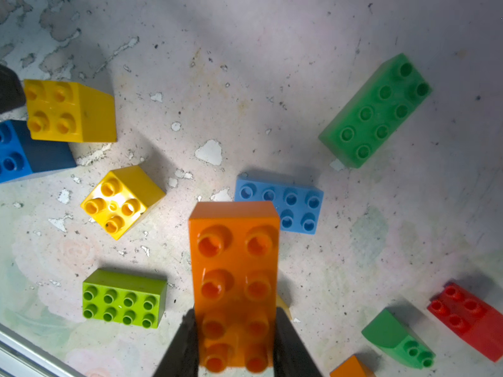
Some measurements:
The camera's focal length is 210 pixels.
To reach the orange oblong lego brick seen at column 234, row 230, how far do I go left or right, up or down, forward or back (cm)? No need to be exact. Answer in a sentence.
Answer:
Shift 0 cm to the right, 5 cm up and 0 cm back.
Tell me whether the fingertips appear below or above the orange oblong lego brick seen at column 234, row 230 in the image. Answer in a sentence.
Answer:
In the image, the fingertips are below the orange oblong lego brick seen at column 234, row 230.
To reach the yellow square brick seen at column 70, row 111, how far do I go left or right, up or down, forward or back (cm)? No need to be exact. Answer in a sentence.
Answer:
Shift 9 cm to the left, 7 cm up and 7 cm forward.
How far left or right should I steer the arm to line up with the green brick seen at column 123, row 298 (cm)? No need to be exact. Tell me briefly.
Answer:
Probably 9 cm to the left.
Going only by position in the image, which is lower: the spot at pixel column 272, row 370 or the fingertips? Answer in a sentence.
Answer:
The spot at pixel column 272, row 370 is lower in the image.
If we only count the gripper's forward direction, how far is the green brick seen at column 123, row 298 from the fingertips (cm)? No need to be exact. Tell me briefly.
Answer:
6 cm.
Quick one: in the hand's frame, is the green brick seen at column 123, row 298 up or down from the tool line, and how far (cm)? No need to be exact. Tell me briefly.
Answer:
You'd move 6 cm down.
